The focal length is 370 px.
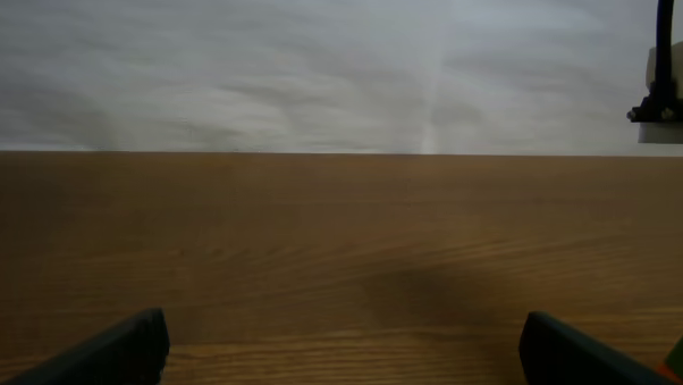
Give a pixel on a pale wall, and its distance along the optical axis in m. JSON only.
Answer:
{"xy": [326, 60], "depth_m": 0.579}

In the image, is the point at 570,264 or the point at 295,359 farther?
the point at 570,264

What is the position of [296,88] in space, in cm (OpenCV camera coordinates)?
(-7.2, -16.8, 59.4)

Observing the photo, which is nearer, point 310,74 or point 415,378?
point 415,378

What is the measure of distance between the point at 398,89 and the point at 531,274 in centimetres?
35.9

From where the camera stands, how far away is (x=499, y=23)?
58.4 centimetres

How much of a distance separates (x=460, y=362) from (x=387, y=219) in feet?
0.70

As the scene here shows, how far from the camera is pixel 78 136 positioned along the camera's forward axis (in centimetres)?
58.8

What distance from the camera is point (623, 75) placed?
2.156 ft

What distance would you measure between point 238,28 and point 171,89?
14.1cm

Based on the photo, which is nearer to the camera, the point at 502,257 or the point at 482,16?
the point at 502,257

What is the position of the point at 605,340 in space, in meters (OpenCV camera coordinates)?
(0.235, 0.131, 0.323)

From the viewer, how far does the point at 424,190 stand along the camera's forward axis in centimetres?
55.5

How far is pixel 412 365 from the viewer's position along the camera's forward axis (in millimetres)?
288

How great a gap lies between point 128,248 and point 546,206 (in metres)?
0.55

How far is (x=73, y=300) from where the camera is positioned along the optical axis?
32.2cm

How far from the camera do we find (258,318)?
319 mm

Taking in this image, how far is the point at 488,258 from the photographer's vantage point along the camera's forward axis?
41.9cm
